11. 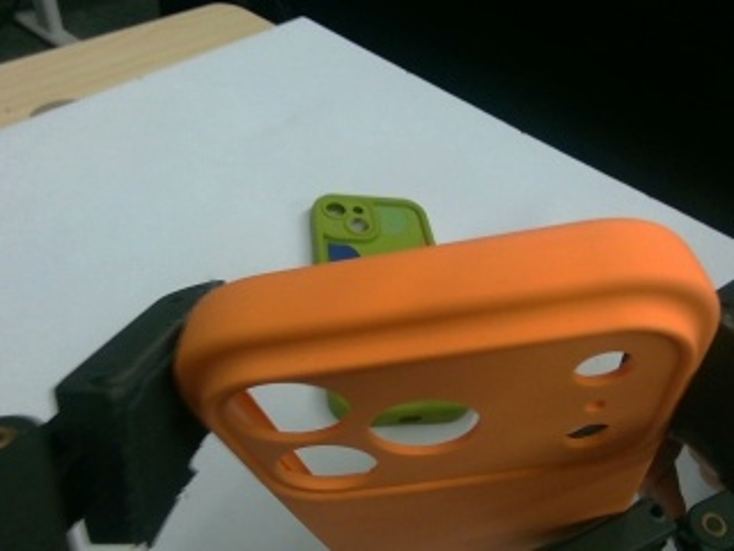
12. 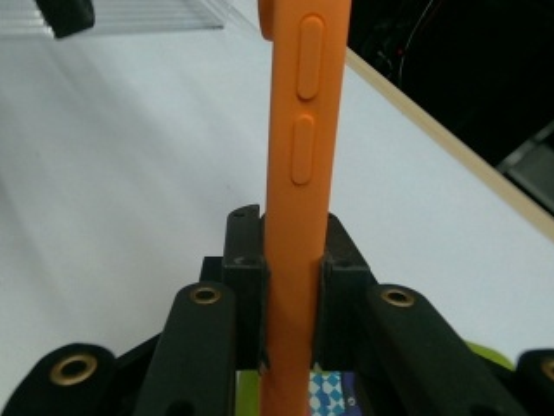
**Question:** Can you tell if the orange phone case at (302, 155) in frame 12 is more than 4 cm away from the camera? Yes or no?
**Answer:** Yes

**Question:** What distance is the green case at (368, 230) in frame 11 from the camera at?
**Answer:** ~30.5 cm

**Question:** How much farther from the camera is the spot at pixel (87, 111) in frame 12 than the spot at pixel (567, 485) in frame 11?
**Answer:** 12.0 cm

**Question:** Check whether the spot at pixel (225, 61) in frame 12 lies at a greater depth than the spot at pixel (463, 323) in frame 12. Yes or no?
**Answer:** Yes

